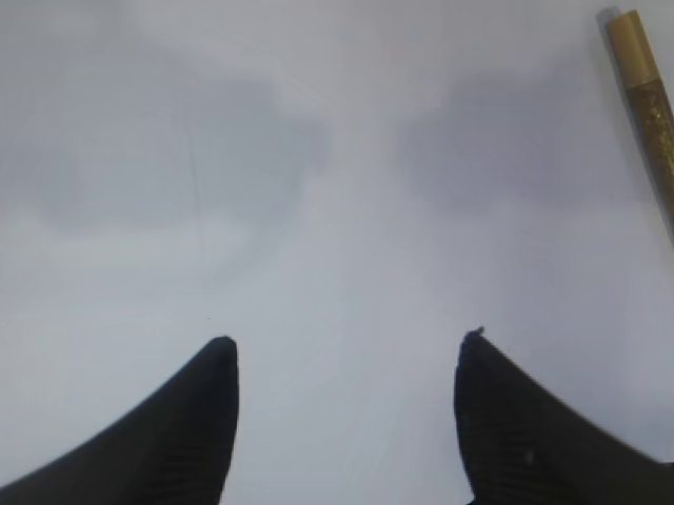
The image puts the spot at pixel (315, 80) at a depth of 8.9 inches.
The 3D distance between the spot at pixel (308, 299) and the spot at pixel (159, 246) comes to 2.8 inches.
By my estimate, the spot at pixel (300, 93) is 8.9 inches from the camera.
In camera coordinates, the spot at pixel (544, 238) has a depth of 9.6 inches.
